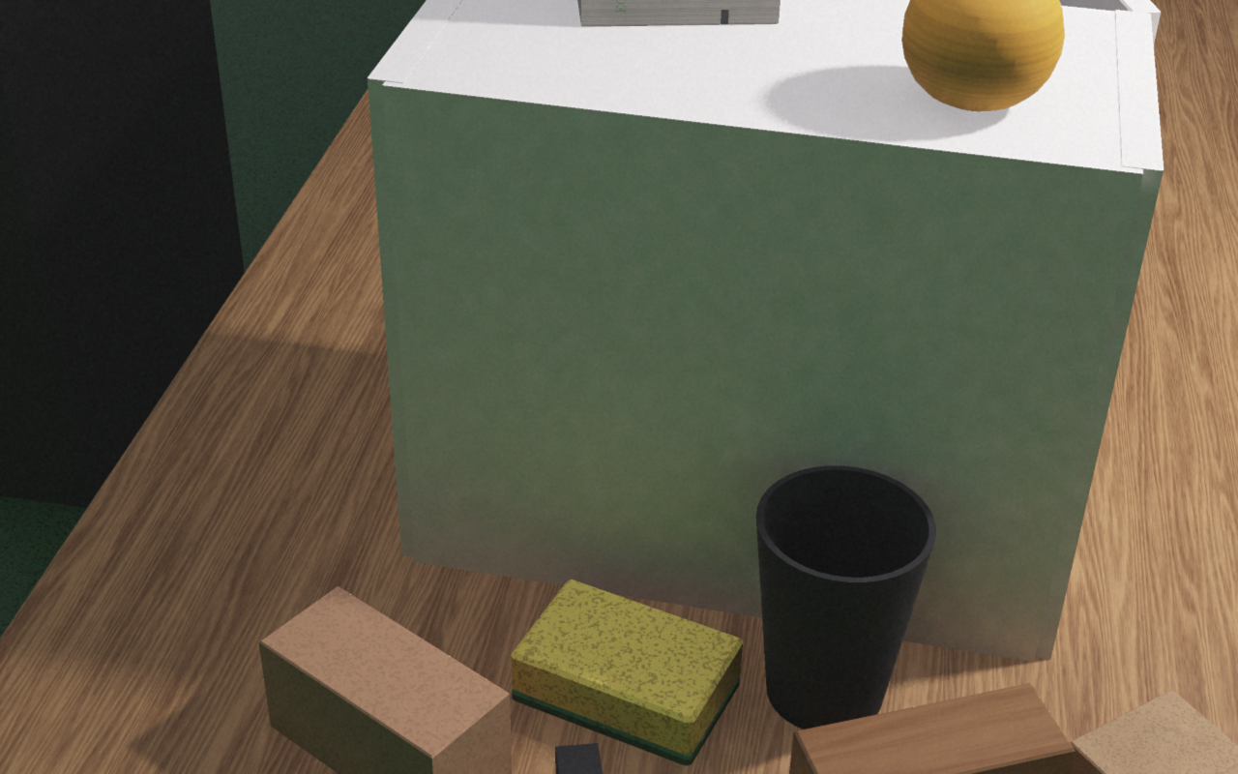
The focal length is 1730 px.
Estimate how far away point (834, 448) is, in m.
0.773
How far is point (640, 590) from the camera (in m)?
0.847
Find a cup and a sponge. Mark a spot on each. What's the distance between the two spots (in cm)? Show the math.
Cup: at (835, 616), depth ≈ 72.6 cm
Sponge: at (627, 670), depth ≈ 76.8 cm
Gap across the image ≈ 9.2 cm
Depth gap = 76.8 − 72.6 = 4.2 cm
Distance = √(gap across the image² + depth gap²) = √(9.2² + 4.2²) = 10.1 cm
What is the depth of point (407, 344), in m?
0.790
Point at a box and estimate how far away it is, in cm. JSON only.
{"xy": [380, 696], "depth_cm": 72.1}
